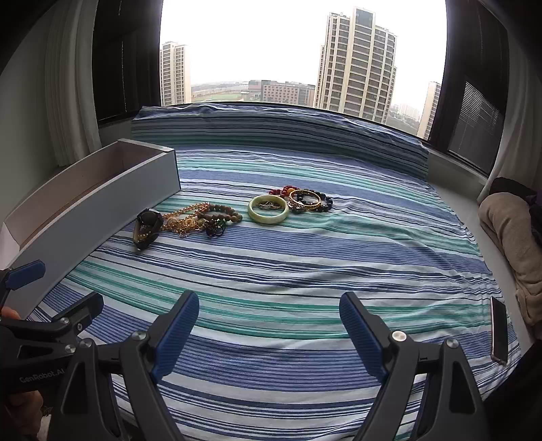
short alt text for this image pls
Gripper facing jewelry by a window

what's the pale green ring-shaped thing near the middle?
a bangle

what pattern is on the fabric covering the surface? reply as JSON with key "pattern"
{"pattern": "stripes"}

What's the length of the vector from the surface at 341,106 to the striped cloth at pixel 305,270?
0.742 m

What distance is the striped cloth at pixel 305,270 from the camera at?
0.298 m

